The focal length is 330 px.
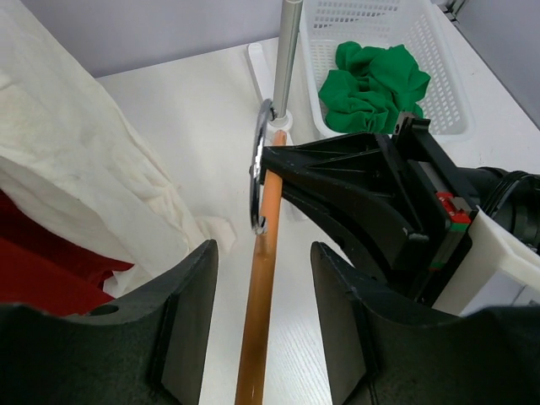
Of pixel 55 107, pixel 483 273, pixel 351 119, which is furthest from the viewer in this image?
pixel 351 119

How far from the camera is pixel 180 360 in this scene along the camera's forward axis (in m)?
0.085

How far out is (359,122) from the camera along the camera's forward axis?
51.1cm

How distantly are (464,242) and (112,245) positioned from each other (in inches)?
8.90

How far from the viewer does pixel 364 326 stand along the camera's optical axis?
0.231ft

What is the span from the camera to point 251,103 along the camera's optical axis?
616 mm

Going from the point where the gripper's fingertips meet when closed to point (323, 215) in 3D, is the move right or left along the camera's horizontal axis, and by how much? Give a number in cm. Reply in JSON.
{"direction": "right", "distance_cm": 3.2}

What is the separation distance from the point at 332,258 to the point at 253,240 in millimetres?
405

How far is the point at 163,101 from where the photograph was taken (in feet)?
1.955

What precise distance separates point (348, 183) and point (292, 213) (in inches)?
14.49

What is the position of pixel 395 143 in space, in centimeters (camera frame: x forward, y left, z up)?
(19.6, -7.4, 3.7)

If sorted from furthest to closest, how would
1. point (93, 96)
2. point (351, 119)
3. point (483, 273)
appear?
point (351, 119) > point (93, 96) > point (483, 273)

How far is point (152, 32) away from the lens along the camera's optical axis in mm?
574

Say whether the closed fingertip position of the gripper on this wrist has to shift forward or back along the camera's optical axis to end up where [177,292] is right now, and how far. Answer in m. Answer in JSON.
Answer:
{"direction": "back", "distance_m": 0.064}

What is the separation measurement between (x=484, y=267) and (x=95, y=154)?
30.5 cm

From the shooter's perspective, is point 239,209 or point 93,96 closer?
point 93,96

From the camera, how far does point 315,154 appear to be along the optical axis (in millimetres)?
212

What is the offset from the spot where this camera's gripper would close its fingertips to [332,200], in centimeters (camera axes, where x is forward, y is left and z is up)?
(3.0, -3.5, 2.2)

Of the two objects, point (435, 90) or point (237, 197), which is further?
point (435, 90)

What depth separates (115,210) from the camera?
18.9 centimetres

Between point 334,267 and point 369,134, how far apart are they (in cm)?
12.6

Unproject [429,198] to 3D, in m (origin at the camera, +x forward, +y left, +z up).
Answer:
(0.141, -0.068, 0.003)

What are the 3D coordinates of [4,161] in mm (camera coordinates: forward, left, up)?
(139, 114, 19)

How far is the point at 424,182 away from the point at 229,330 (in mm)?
386

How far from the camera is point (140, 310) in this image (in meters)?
0.070

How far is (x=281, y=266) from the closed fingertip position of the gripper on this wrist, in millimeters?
363

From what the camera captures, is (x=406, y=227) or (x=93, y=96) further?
(x=93, y=96)
